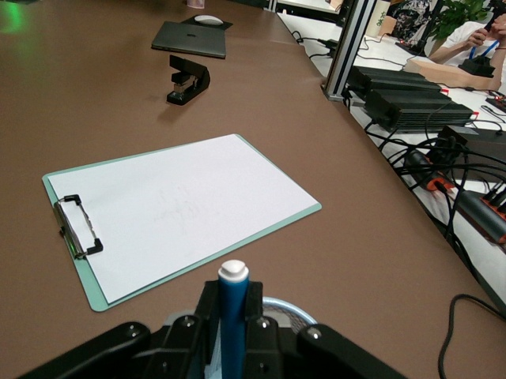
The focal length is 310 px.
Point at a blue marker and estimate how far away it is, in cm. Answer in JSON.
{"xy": [234, 272], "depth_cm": 14.5}
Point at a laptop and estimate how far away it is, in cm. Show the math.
Location: (178, 37)
Edges: (157, 34), (224, 43)
Apparent size = sqrt((224 - 157)^2 + (43 - 34)^2) = 68 px
Real size ≈ 20.8 cm
Distance from the camera = focal length * real size / apparent size = 310 * 20.8 / 68 = 94.8 cm
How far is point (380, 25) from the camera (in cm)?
168.1
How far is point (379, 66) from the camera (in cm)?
118.0
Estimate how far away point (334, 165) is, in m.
0.538
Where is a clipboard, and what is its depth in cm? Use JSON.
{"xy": [209, 183], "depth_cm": 43.6}
